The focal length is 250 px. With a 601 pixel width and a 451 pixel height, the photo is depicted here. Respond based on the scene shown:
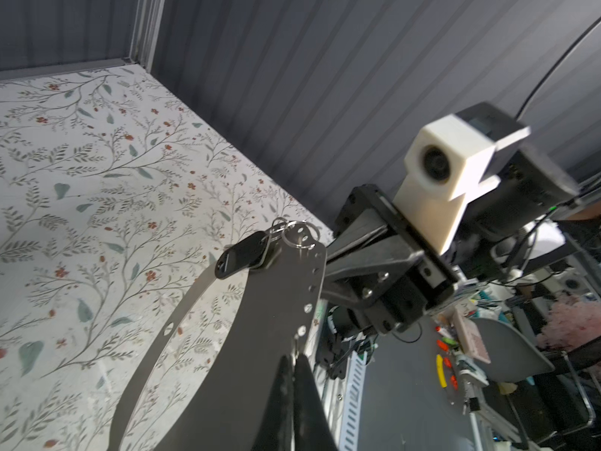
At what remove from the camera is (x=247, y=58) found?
2.034 feet

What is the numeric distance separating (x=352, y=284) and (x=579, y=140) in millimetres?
662

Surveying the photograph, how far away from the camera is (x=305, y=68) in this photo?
597mm

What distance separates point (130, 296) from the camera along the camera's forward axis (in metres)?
0.36

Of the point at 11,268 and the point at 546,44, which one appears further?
the point at 546,44

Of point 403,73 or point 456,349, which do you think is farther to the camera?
point 456,349

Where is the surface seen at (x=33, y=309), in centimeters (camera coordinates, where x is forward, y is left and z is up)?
(29.3, 32.2, -9.4)

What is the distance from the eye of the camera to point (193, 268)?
44.0 cm

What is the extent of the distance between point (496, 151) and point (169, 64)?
0.82 meters

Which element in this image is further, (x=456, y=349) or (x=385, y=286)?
(x=456, y=349)

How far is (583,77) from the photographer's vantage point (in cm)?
48.7

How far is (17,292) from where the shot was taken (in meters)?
0.29

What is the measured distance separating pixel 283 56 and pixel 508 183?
0.56 m

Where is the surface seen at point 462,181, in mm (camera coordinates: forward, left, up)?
(131, -82, 21)

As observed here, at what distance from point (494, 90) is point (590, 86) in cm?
15.2

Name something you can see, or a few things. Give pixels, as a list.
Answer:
- black key [243,254]
- keyring [286,235]

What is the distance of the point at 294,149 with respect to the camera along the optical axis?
0.71m

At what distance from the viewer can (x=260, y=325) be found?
4.94 inches
